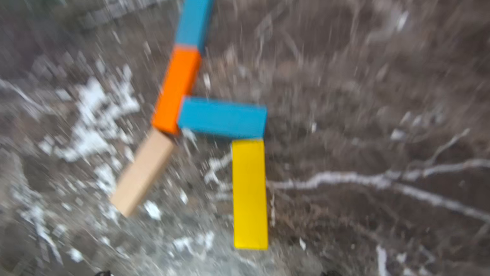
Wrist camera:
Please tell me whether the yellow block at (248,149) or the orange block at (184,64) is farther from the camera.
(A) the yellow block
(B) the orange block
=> B
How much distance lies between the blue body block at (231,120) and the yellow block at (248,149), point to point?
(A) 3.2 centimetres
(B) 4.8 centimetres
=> A
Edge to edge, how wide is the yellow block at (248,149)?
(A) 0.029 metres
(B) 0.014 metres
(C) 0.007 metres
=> A
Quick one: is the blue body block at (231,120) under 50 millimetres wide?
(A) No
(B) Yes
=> B
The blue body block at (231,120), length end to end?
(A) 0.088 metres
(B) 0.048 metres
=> A
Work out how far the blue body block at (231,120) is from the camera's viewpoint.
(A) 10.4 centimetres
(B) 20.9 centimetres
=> B
